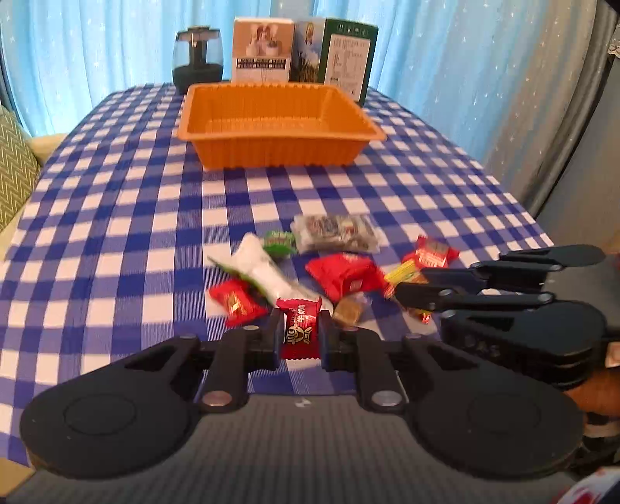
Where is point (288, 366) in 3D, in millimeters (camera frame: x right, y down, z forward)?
(-11, 91, 205)

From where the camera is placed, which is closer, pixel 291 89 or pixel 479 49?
pixel 291 89

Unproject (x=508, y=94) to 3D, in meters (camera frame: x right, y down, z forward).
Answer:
(0.846, -0.620, 0.842)

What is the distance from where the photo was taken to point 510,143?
99.4 cm

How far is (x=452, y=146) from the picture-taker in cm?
55.2

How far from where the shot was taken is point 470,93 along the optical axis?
2.690ft

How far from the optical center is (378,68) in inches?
31.69

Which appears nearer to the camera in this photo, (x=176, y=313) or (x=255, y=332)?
(x=255, y=332)

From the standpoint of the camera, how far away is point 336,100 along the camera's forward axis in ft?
1.551

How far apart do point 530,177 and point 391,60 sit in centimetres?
81.8

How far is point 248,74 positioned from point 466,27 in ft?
2.522

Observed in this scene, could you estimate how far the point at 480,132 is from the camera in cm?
96.9

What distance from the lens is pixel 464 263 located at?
0.304 metres

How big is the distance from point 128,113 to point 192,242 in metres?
0.439

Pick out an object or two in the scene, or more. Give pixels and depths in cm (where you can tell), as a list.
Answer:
- green box (341, 58): 51.5 cm
- orange tray (279, 155): 37.1 cm
- table (116, 240): 26.4 cm
- small red candy (236, 302): 21.6 cm
- clear printed packet (337, 233)
- white box (264, 50): 53.3 cm

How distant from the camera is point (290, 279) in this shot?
0.859 ft

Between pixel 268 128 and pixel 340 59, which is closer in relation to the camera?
pixel 268 128

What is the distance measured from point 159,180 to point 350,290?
0.910ft
